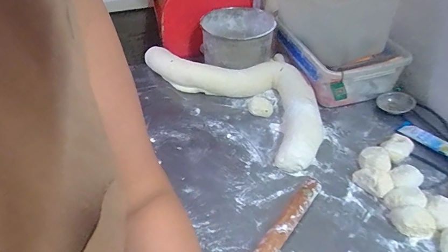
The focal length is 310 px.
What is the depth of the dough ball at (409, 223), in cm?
54.9
